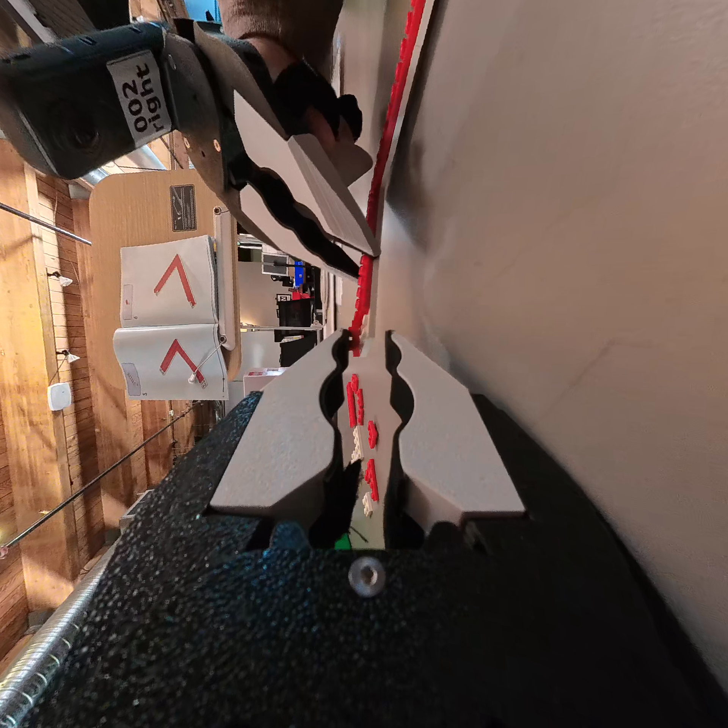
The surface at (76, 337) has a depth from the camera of 373 cm.
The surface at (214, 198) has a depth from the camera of 47 cm.
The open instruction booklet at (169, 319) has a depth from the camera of 47 cm.
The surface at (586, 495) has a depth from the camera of 7 cm.
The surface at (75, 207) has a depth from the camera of 370 cm.
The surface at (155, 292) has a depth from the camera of 47 cm.
